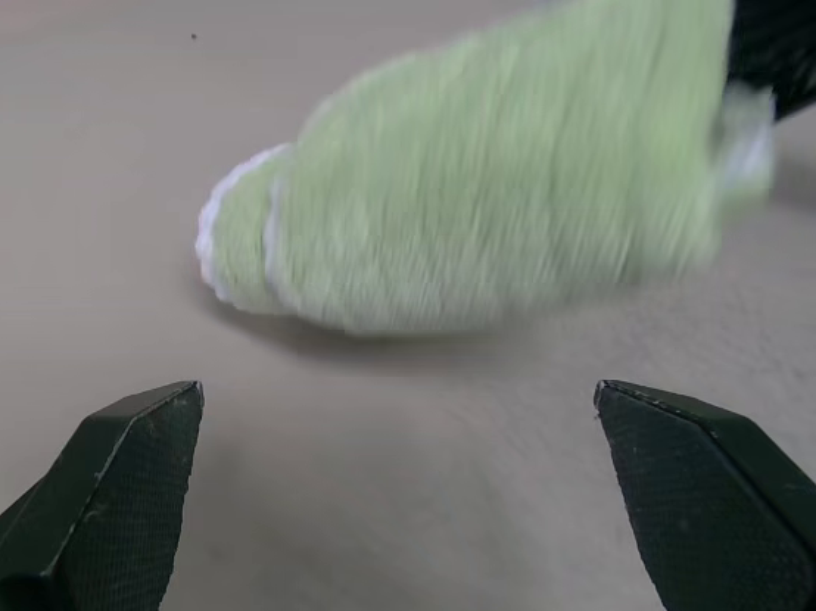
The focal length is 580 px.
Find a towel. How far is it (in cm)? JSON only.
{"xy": [492, 177], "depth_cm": 11.7}
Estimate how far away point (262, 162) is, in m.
0.17
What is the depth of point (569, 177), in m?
0.11
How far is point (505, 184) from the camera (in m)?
0.12
